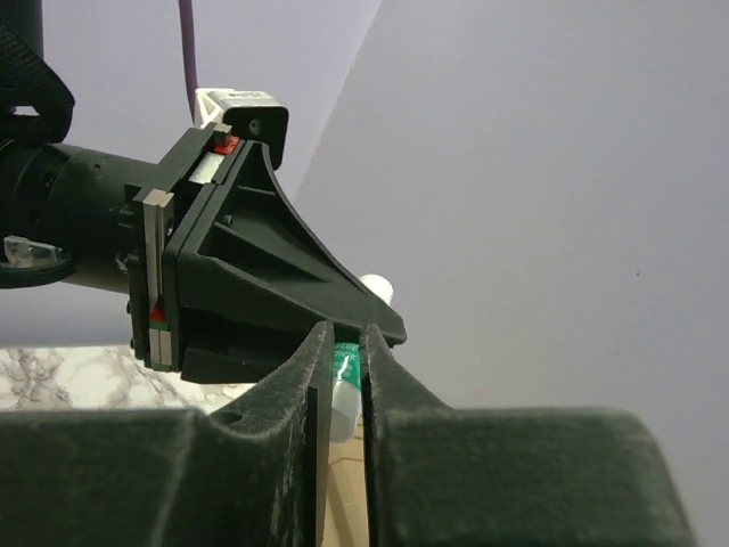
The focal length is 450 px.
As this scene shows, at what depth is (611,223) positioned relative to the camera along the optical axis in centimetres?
52.1

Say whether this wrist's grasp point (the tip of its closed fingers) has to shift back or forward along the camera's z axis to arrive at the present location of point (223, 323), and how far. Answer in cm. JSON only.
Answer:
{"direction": "forward", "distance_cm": 2.2}

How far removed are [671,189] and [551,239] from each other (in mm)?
137

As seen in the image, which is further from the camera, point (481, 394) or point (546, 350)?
point (481, 394)

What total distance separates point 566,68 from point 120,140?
0.606m

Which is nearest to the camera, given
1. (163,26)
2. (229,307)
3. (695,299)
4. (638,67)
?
(229,307)

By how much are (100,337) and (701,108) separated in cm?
90.1

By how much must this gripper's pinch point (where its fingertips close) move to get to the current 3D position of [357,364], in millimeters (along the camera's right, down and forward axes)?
(2, 11, 7)

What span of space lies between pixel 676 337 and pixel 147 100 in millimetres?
721

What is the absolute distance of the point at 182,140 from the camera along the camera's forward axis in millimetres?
186

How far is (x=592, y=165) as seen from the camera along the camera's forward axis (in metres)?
0.537

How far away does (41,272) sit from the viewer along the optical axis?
159 millimetres

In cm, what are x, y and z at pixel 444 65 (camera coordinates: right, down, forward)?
(11.7, -32.2, 67.7)

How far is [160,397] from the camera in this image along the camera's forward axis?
675mm

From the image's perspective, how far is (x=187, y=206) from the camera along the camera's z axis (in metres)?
0.174

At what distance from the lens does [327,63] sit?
0.763 m

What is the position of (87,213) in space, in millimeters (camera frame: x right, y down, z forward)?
(-104, -23, 164)

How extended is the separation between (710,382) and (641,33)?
39.4cm

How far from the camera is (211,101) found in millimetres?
225

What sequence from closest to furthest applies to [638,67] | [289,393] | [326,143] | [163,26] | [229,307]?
1. [289,393]
2. [229,307]
3. [638,67]
4. [163,26]
5. [326,143]

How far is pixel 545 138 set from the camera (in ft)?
1.890

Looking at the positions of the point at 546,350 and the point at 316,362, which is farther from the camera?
the point at 546,350

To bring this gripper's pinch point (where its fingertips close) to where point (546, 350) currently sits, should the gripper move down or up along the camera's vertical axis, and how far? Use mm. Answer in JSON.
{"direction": "down", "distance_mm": 73}

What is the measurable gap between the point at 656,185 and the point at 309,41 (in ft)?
1.810

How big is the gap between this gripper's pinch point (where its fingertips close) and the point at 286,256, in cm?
4.5

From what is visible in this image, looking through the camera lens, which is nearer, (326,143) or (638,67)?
(638,67)

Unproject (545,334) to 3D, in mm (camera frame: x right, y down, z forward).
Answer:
(223, 73, 560)
